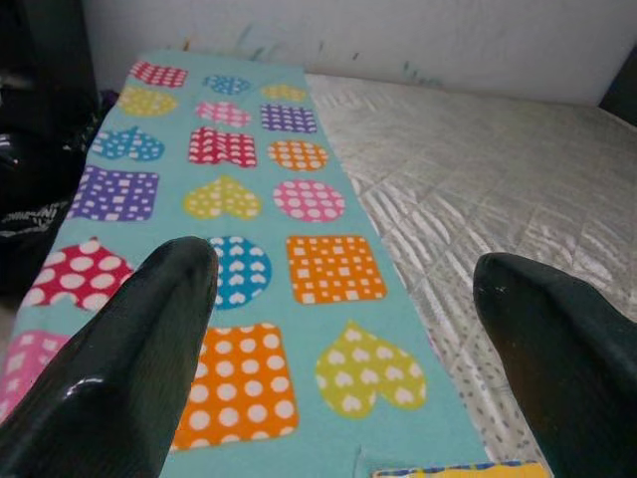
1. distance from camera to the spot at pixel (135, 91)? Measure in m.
Its depth is about 0.887 meters.
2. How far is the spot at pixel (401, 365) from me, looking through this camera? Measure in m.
0.474 meters or so.
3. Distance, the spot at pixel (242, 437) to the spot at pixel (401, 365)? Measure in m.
Just about 0.197 meters.
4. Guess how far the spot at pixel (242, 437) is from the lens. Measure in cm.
The depth is 37.9 centimeters.
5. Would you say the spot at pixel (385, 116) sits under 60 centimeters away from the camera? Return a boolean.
false
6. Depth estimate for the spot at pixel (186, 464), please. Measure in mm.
The depth is 353 millimeters.
